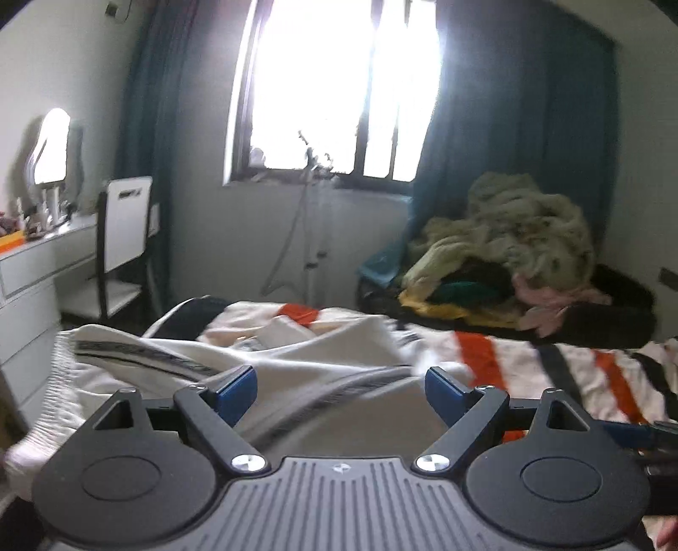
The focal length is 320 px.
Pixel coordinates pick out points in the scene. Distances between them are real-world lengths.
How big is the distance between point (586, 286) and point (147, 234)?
211.9 centimetres

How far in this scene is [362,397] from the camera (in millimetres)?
303

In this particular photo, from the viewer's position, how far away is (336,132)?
167.7cm

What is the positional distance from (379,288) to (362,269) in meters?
0.149

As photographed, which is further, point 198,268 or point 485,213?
point 198,268

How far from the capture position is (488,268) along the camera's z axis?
129.8cm

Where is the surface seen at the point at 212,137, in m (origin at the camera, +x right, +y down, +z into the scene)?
(-0.788, -0.916, 1.552)

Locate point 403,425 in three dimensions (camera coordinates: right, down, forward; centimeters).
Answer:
(6.0, 13.9, 30.9)

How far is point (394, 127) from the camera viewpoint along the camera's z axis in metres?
1.625

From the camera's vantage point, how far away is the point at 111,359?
38.1cm

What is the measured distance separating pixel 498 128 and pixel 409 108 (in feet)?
1.740

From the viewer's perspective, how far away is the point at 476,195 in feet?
4.948

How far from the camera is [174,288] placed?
5.910 ft

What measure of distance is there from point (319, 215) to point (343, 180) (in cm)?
28.6

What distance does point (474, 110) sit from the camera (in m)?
1.388

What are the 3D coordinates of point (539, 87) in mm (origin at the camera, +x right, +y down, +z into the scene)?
(1145, -1227, 1295)

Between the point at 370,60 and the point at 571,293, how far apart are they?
66.04 inches

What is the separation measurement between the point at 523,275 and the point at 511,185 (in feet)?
1.664

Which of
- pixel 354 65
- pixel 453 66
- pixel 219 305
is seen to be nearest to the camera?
pixel 219 305

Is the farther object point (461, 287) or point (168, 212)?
point (168, 212)

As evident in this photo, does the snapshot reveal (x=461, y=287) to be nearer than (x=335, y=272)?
Yes

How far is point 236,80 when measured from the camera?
1457 millimetres

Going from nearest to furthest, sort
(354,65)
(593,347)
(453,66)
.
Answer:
(593,347) < (453,66) < (354,65)
